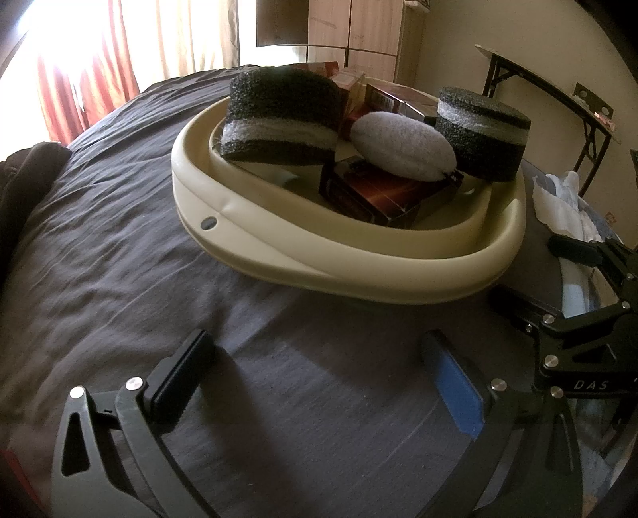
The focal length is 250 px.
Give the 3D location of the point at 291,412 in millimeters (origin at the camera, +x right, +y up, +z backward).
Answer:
(-10, -64, -95)

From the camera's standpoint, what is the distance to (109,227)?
14.6 cm

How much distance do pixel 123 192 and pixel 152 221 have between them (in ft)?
0.239

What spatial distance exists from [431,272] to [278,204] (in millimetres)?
65

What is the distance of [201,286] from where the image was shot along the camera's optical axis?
12.5 centimetres

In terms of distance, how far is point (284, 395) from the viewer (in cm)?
9.9

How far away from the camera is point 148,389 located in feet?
0.200

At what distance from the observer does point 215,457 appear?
78mm

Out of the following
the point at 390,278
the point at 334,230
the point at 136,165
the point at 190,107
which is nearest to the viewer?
the point at 390,278

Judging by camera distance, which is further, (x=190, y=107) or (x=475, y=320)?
(x=190, y=107)

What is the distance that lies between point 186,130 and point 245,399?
158 millimetres

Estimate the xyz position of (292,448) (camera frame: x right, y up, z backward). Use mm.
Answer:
(-10, -78, -85)

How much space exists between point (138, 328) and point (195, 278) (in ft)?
0.153

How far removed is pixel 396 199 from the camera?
0.107 m

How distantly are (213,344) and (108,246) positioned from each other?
0.415 ft

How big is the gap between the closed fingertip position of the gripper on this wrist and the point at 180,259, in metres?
0.092

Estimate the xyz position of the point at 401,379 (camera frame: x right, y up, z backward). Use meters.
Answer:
(0.042, -0.053, -0.103)

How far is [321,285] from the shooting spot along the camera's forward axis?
3.02 inches

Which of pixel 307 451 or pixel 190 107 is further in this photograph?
pixel 190 107

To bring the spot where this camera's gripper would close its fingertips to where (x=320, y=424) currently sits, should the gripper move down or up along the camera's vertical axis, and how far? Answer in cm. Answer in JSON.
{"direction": "down", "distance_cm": 3.4}

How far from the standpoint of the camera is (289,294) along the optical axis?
12.6cm

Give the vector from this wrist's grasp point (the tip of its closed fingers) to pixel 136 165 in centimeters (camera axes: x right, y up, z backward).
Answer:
(-19.3, 14.7, -6.2)

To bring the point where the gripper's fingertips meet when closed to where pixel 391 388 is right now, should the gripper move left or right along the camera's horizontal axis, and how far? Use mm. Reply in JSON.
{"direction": "right", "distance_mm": 36}

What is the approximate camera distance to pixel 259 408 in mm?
95

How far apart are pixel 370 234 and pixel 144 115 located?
421 millimetres

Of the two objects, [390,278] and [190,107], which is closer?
[390,278]

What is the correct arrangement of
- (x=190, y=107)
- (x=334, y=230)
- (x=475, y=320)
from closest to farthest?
(x=334, y=230) → (x=475, y=320) → (x=190, y=107)
